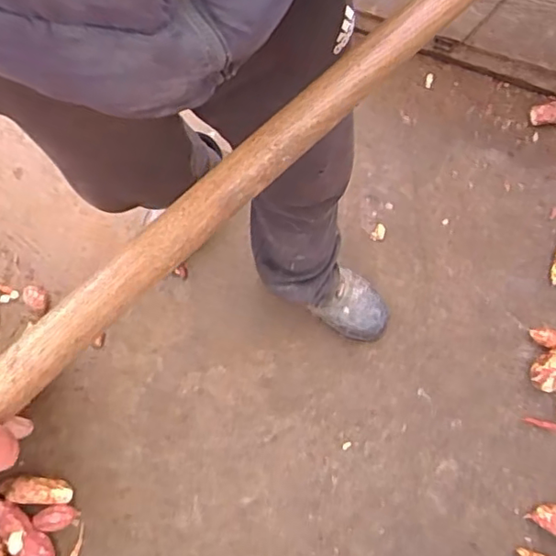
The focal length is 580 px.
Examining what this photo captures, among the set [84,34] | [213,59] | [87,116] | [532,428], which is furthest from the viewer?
[532,428]

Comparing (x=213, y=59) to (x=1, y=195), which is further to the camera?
(x=1, y=195)

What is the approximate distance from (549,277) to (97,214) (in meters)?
1.008

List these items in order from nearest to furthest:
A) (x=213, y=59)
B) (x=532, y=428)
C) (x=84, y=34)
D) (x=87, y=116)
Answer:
(x=84, y=34) → (x=213, y=59) → (x=87, y=116) → (x=532, y=428)

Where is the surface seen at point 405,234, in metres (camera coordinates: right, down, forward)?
(0.283, -0.096, 1.252)

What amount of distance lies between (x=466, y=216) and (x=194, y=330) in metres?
0.645

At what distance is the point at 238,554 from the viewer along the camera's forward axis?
1.154 m

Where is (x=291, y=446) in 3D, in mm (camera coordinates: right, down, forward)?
(30, 346, 1188)

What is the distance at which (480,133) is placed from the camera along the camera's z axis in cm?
130.5

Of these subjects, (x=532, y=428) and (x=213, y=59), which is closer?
(x=213, y=59)

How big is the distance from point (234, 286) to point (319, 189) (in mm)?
502

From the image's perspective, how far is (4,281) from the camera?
132.6 centimetres

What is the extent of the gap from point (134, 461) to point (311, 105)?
3.285 feet

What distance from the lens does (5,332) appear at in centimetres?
130.2

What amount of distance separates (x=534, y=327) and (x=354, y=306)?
15.16 inches

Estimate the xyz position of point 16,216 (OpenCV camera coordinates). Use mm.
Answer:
(-576, -136, 1366)

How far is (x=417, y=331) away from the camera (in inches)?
47.88

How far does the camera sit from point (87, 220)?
1.359 m

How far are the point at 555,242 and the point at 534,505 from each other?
0.545 meters

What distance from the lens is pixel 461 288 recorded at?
1.217 meters

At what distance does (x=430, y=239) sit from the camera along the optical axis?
124.7cm

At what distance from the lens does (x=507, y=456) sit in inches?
45.32

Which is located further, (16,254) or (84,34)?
(16,254)
